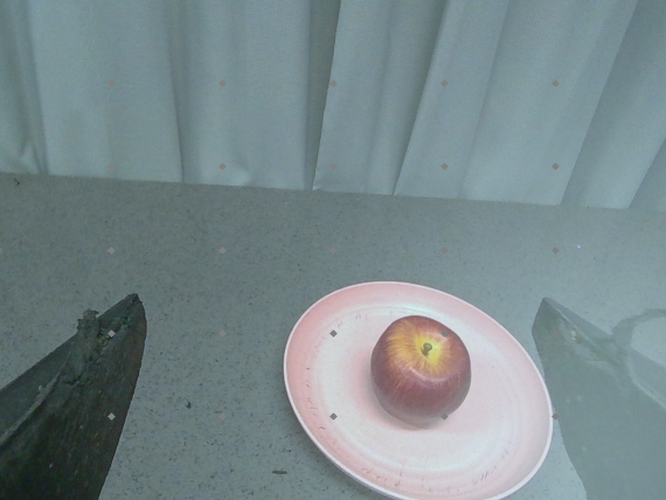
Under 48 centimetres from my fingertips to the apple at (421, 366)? yes
